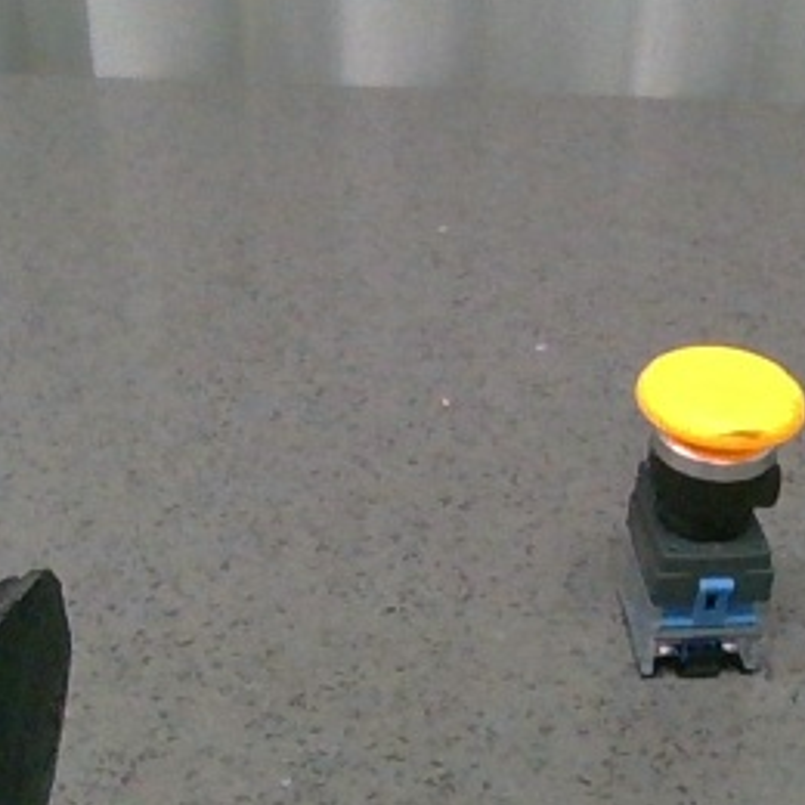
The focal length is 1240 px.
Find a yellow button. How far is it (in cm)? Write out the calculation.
Location: (722, 400)
Endpoints: (638, 377), (802, 424)
Apparent span = sqrt((802 - 638)**2 + (424 - 377)**2) = 171 px
Physical span ~ 3.9 cm
Depth = focal length * physical span / apparent span = 1240 * 3.9 / 171 = 28.3 cm
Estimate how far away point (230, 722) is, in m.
0.289
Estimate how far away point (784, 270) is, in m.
0.502
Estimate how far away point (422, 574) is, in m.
0.337
